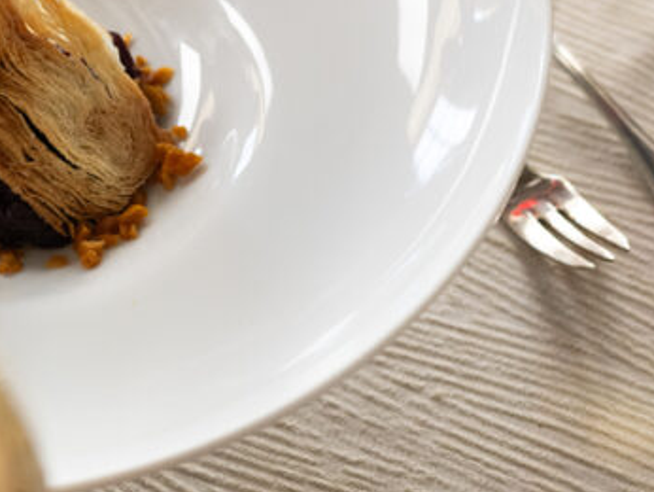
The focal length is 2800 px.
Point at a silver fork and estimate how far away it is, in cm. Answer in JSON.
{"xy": [560, 222], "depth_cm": 80.0}
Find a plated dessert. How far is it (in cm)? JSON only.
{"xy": [12, 103], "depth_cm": 76.8}
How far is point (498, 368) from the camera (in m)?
0.778
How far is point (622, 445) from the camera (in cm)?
75.8
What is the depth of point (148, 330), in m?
0.723
